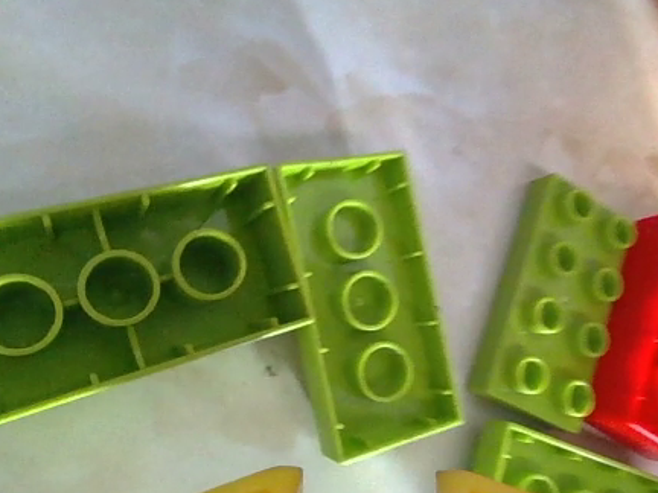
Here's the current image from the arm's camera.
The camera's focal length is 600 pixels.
Query: How long is the lime green lego located at (544, 343) at its longest point?
Result: It's 6.0 cm long.
